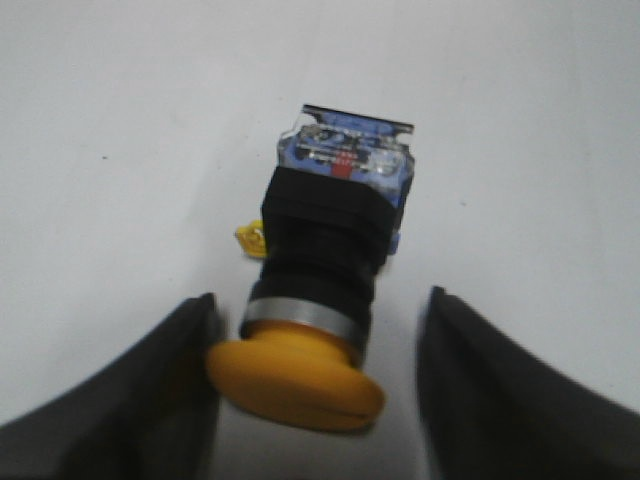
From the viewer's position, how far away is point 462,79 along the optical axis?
0.630 ft

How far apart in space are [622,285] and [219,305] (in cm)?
11.8

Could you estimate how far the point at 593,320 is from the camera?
0.139 metres

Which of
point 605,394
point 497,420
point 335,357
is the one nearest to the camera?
point 497,420

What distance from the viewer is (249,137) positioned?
176 mm

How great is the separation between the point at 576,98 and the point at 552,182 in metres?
0.044

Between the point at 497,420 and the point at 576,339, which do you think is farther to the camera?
the point at 576,339

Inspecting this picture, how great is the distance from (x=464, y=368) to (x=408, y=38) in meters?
0.150

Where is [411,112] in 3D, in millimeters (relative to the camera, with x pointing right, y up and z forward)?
(34, 39, 182)

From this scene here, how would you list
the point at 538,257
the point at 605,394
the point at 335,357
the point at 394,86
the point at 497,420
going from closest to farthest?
the point at 497,420, the point at 335,357, the point at 605,394, the point at 538,257, the point at 394,86

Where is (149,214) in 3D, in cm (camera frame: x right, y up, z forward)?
(-5.5, 0.1, 15.8)

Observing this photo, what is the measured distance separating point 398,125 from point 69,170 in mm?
111

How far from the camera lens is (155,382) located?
85 mm

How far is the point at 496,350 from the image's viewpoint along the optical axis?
91mm

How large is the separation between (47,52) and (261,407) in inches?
6.68

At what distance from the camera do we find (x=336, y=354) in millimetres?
105

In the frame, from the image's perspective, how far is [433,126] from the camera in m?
0.179

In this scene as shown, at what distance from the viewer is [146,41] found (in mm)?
203

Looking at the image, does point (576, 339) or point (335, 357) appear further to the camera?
point (576, 339)

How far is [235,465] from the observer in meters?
0.119

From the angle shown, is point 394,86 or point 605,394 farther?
point 394,86

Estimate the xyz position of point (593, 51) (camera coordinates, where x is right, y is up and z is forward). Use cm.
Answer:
(11.1, 6.8, 20.1)

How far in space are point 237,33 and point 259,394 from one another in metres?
0.154
